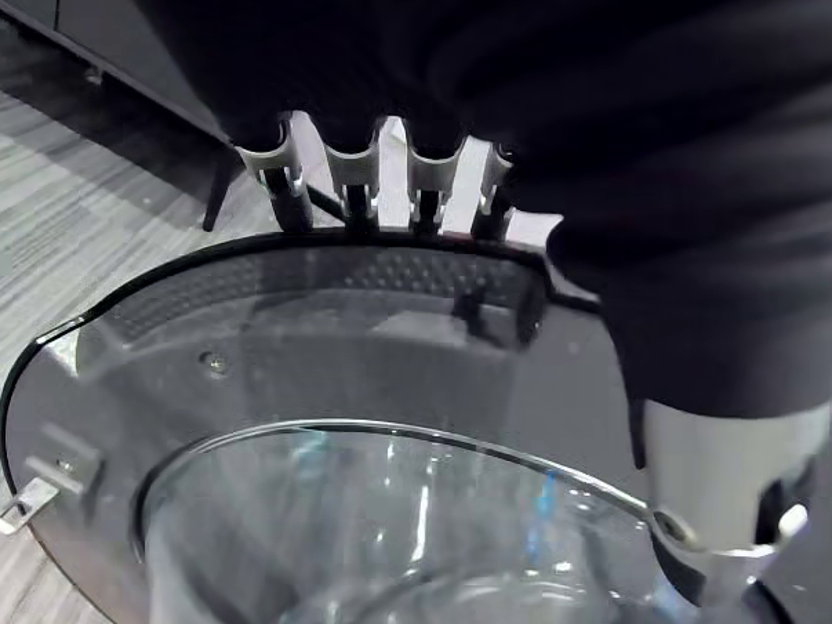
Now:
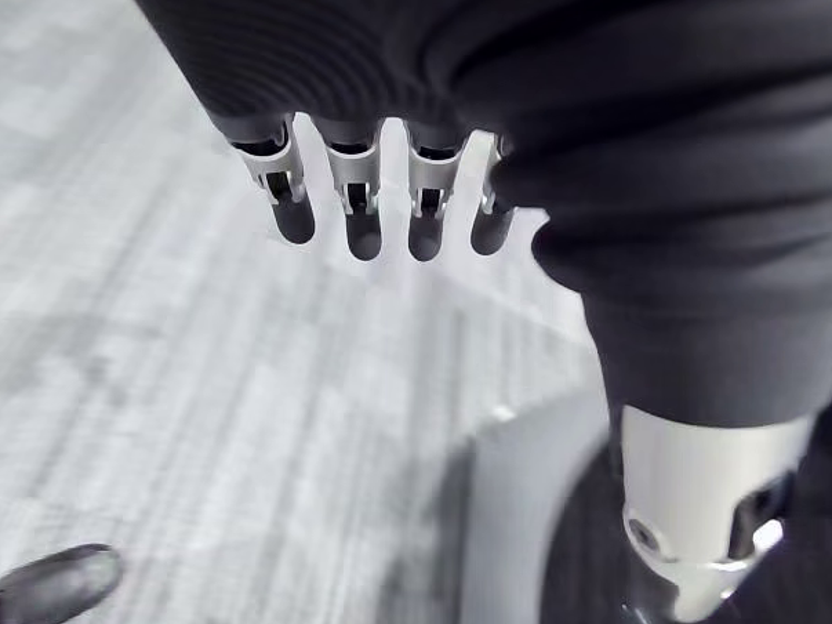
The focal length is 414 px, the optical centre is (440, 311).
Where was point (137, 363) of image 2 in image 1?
out of view
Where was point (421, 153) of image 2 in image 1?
on the gripper
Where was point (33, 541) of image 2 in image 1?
out of view
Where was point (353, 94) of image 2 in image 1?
on the gripper
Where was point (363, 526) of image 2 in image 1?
out of view
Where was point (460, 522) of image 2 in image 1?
out of view
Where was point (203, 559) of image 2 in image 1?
out of view
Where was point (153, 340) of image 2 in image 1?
out of view
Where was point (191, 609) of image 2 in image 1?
out of view
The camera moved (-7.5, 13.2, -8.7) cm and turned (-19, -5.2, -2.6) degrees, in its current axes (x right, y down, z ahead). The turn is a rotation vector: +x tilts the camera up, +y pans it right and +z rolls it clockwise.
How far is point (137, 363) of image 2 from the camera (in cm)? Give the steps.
In image 1: out of view, so can't triangulate
Estimated depth: about 54.5 cm
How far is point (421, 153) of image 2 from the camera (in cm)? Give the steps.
In image 1: it moves with the camera, so can't triangulate
Estimated depth: about 12.1 cm
